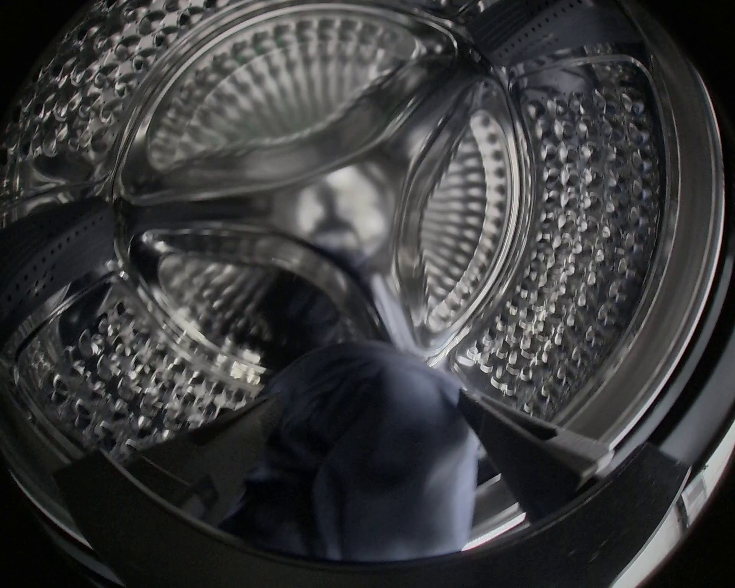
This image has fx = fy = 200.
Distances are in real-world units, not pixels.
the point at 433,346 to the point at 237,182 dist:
315 mm
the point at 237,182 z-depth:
135 mm
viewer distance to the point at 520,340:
231 mm
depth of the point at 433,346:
292 mm
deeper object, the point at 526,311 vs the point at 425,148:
The point at 526,311
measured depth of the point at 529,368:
208 mm
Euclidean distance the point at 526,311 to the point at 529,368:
79 mm
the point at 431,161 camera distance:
160 mm
